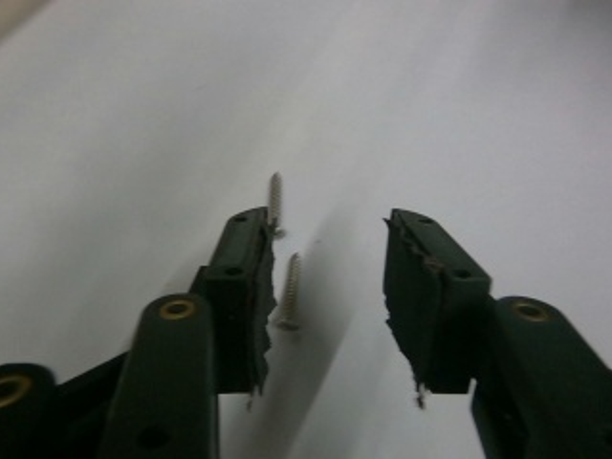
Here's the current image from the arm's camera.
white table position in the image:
(77, 192)
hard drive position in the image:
Can't see any hard drive
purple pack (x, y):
Purple pack not found
